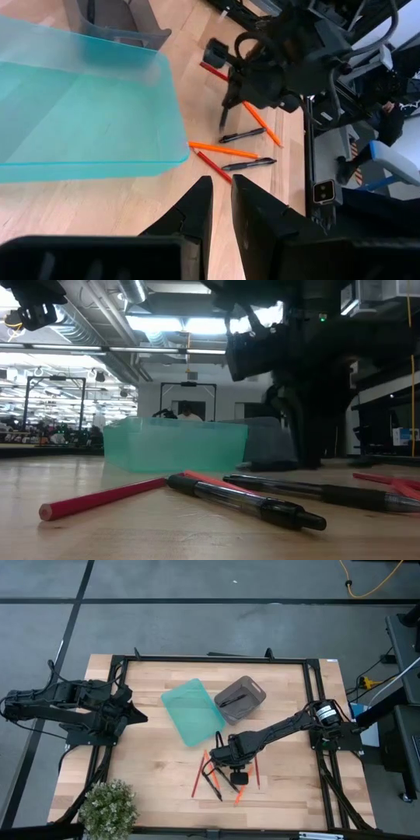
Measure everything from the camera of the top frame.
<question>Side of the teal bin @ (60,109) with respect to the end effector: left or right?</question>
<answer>left</answer>
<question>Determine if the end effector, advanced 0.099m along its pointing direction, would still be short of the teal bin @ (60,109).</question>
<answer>yep</answer>
